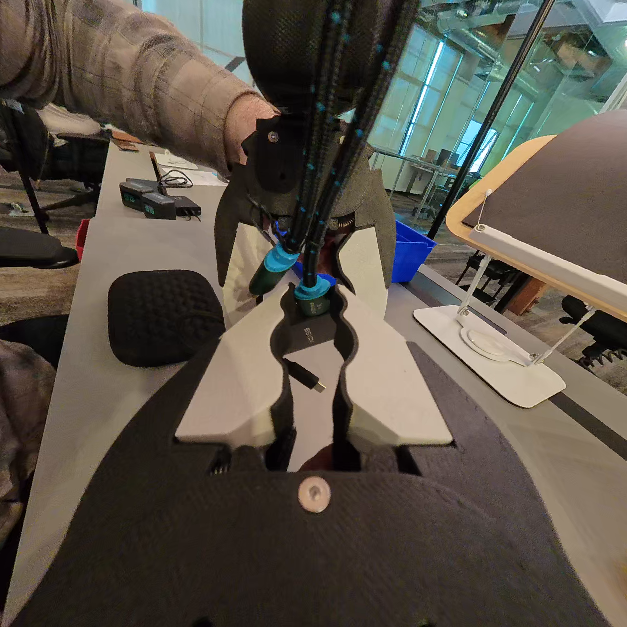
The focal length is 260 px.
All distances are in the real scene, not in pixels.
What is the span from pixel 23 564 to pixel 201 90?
33.8 centimetres

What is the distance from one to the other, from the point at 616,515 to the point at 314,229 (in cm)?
42.6

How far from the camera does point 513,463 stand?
5.9 cm

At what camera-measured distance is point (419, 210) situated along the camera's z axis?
11.933ft

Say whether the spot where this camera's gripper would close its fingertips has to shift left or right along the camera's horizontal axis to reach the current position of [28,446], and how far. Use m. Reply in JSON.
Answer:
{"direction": "left", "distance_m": 0.254}

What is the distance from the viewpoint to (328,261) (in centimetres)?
19.6

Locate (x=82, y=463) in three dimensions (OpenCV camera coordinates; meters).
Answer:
(-0.177, 0.115, 0.202)

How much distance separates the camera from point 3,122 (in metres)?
1.205

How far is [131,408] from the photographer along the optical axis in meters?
0.243

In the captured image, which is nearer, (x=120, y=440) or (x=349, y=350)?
(x=120, y=440)

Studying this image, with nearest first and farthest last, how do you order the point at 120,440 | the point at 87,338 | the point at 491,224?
1. the point at 120,440
2. the point at 87,338
3. the point at 491,224

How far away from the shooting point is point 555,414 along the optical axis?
1.217 ft

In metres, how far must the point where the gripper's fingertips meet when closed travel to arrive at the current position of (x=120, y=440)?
0.111

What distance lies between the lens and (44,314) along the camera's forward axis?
4.010ft

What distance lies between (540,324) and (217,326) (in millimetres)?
2985

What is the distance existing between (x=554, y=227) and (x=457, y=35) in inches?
253.01

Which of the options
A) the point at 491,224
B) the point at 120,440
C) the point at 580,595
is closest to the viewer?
the point at 580,595

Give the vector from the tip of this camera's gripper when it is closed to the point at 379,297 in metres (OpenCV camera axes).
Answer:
(0.042, 0.005, 0.019)

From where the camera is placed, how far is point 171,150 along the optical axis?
0.811 feet

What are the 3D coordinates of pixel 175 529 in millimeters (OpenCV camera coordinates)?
(-24, 37, 45)

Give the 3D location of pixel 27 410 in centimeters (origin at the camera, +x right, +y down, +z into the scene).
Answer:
(-27.5, 9.3, 25.3)

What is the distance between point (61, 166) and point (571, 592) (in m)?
2.486

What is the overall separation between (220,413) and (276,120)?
0.153 meters

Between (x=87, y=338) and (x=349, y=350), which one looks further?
(x=87, y=338)

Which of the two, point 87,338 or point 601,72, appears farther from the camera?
point 601,72

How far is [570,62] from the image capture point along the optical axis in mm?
3508

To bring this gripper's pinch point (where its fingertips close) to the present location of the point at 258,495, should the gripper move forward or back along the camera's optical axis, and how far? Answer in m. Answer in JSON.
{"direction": "back", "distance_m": 0.103}
